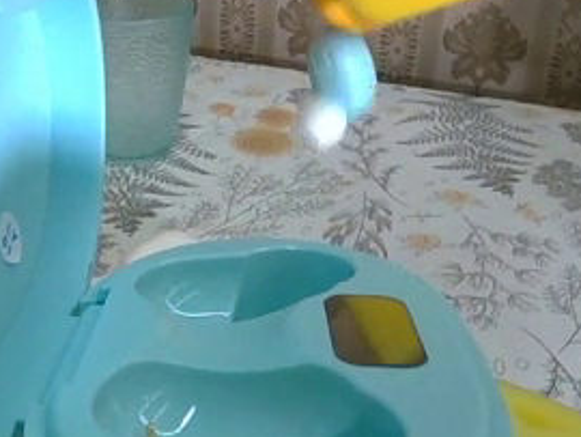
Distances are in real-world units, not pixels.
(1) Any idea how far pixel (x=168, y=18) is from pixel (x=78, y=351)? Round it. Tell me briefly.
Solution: Looks like 45 cm.
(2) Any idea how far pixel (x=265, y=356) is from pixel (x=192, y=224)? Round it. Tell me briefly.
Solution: Looks like 39 cm.
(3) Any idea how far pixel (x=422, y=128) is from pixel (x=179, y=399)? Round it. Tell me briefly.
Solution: Looks like 54 cm.
